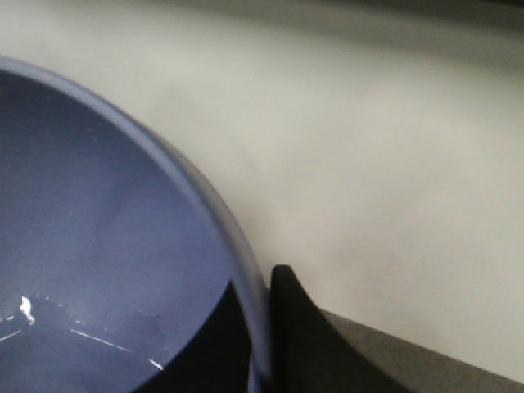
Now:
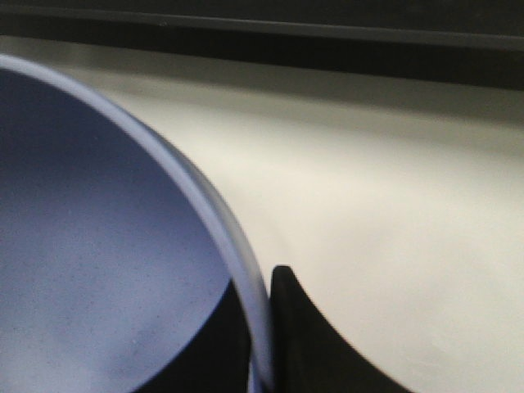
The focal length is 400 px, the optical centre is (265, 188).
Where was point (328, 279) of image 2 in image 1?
[297, 190]
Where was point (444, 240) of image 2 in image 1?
[418, 153]
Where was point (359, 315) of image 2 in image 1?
[327, 223]
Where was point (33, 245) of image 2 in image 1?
out of view
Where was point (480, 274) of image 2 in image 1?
[450, 186]
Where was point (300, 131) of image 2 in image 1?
[263, 29]
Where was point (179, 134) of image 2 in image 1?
[121, 31]
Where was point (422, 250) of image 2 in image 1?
[393, 162]
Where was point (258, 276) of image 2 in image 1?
on the gripper
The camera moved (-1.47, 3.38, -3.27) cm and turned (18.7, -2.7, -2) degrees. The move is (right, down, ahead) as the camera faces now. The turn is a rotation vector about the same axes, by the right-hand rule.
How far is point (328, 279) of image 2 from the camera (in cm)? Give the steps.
In image 1: (297, 190)
Lens distortion: small
With the camera's turn undone = (297, 190) rotated by (-18.7, 2.7, 2) degrees = (316, 328)
Disparity in y = 328 - 279 = 49 px
Pixels from centre = 328 - 188 = 140 px
Depth = (focal length * move down - pixels from centre * move ahead) / disparity = (400 * 3.38 - 140 * (-3.27)) / 49 = (1352 - (-457.8)) / 49 = 1809.8 / 49 = 36.9 cm
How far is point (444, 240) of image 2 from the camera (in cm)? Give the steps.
In image 1: (418, 153)
Lens distortion: small
With the camera's turn undone = (418, 153) rotated by (-18.7, 2.7, 2) degrees = (444, 292)
Disparity in y = 292 - 240 = 52 px
Pixels from centre = 292 - 188 = 104 px
Depth = (focal length * move down - pixels from centre * move ahead) / disparity = (400 * 3.38 - 104 * (-3.27)) / 52 = (1352 - (-340.08)) / 52 = 1692.08 / 52 = 32.5 cm
